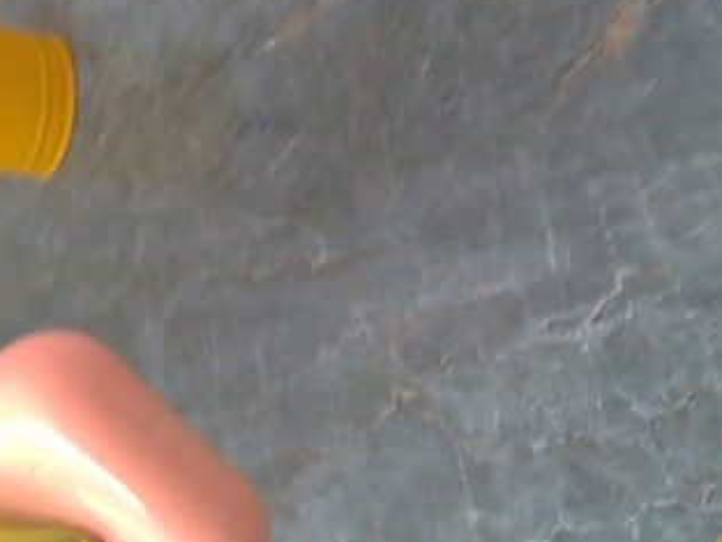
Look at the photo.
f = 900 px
Ranking the point at (319, 91) and the point at (630, 220) by distance from the camera, which comes out farther?

the point at (319, 91)

Find the distance between the point at (697, 79) and the camera. Roughly is fine. Write numbers in words.

twenty-four centimetres

camera to the point at (137, 194) longer than camera to the point at (444, 215)? Write 1 for yes and 0 for no.

1

From the camera's point of view, which is nearer: the point at (125, 480) or the point at (367, 109)?

the point at (125, 480)

I'd like to know the distance between the point at (137, 194) and the point at (367, 109). Roughly is fine. Write numbers in words.

nineteen centimetres

